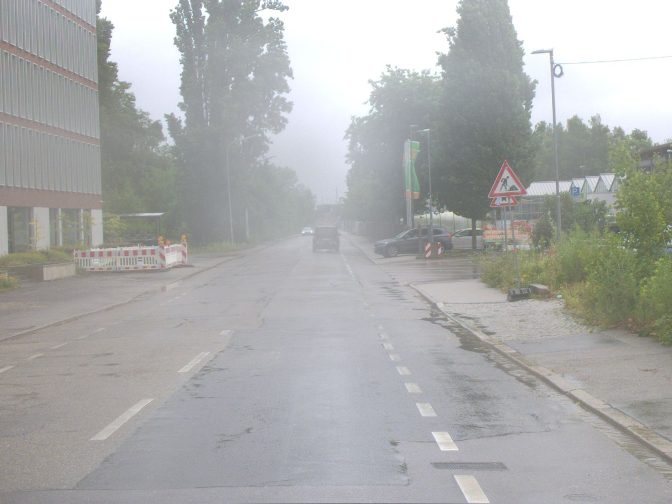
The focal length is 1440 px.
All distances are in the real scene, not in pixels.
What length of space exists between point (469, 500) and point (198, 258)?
6266 centimetres

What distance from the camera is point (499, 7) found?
72336 millimetres

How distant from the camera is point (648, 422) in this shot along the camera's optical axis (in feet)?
38.3

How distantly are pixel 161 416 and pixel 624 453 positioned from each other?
4479 mm

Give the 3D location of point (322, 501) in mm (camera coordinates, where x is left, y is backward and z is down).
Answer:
(79, -8478, 1458)

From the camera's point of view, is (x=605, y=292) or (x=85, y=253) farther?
(x=85, y=253)

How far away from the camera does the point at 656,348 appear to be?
18409 millimetres

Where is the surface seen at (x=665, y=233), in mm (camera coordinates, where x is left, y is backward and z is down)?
(-5159, -22471, -289)

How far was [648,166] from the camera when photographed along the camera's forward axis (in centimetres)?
2316

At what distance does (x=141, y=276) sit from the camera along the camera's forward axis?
64.2 metres

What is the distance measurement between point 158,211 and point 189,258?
4.71m

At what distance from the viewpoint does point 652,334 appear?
19.7 m

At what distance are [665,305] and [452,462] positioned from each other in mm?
11032

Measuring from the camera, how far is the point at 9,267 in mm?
56664

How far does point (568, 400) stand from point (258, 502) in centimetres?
601

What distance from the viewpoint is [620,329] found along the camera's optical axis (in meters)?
21.4

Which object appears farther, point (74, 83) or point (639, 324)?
point (74, 83)

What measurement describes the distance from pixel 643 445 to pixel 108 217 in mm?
67728

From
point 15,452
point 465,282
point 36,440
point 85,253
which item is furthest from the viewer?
point 85,253

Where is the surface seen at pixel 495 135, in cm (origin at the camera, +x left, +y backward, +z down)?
(-793, -7146, -576)

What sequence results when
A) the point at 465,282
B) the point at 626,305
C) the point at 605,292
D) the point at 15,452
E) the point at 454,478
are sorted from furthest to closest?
the point at 465,282
the point at 605,292
the point at 626,305
the point at 15,452
the point at 454,478

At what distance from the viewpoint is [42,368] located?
19382 mm

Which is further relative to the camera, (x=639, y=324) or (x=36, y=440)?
(x=639, y=324)
